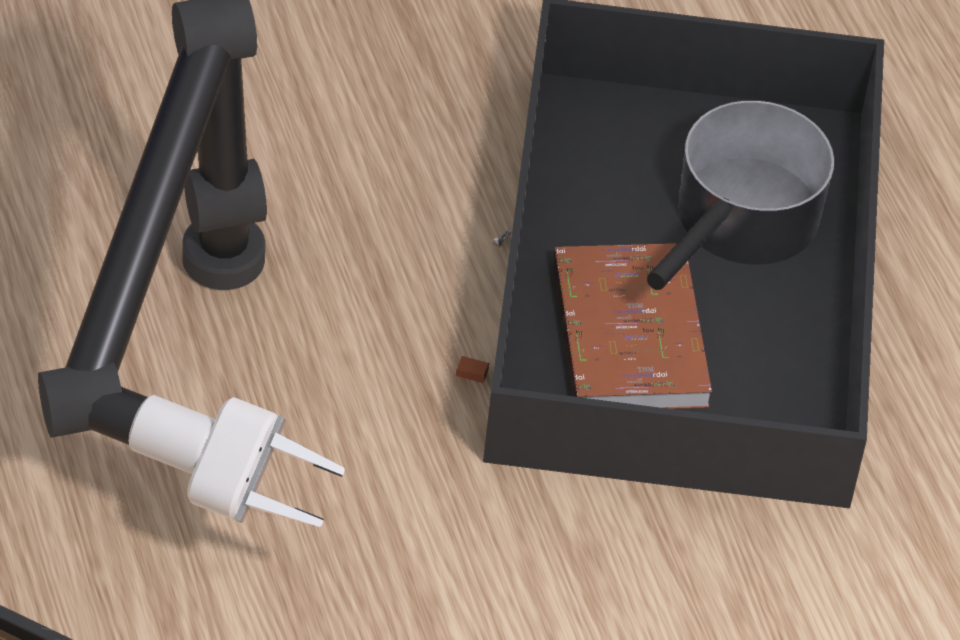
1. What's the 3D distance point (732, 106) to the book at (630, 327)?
Approx. 0.32 m.
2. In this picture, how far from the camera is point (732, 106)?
Approx. 4.16 m.
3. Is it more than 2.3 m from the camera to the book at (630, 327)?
Yes.
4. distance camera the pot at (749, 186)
Approx. 4.21 m.
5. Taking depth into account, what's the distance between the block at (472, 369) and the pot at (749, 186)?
Approx. 0.44 m.
